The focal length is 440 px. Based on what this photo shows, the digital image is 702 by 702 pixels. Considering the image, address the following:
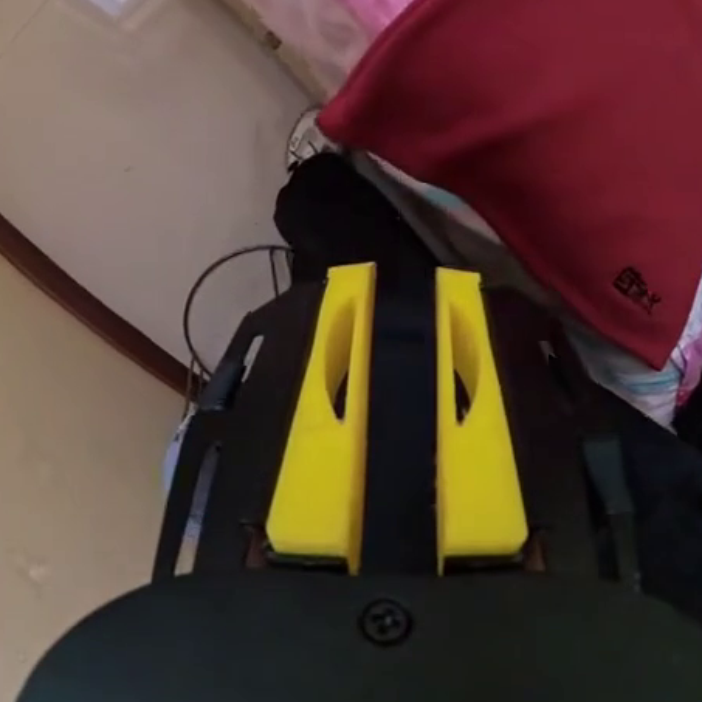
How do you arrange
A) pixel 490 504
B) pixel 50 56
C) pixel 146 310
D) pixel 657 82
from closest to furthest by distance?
pixel 490 504 < pixel 657 82 < pixel 50 56 < pixel 146 310

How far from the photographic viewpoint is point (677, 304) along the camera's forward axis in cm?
40.3

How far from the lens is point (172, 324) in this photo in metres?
0.94

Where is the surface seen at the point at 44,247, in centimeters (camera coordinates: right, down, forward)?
(-65.3, -19.0, 78.7)

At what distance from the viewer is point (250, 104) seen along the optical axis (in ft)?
2.46

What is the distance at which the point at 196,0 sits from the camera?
623 millimetres

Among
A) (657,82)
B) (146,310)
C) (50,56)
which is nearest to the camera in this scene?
(657,82)

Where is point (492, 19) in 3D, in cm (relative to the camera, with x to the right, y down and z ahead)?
(9.8, -23.9, 24.7)

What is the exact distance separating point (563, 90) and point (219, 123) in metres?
0.68

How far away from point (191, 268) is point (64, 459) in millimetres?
470

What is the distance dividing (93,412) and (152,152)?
49.2cm

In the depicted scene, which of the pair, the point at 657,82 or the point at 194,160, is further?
the point at 194,160

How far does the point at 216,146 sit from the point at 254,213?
6.19 inches

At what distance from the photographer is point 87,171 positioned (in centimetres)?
73.8

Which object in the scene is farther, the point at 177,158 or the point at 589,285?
the point at 177,158

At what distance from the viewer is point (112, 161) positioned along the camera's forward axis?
0.74 metres

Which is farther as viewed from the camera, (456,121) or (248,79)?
(248,79)

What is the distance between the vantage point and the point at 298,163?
81.6cm

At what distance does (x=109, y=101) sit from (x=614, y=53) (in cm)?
83.9

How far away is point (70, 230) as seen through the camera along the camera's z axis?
0.79m

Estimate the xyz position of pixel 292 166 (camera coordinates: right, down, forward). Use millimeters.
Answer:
(-125, -364, 825)

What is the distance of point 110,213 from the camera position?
0.79m

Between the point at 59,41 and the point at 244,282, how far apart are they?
634mm
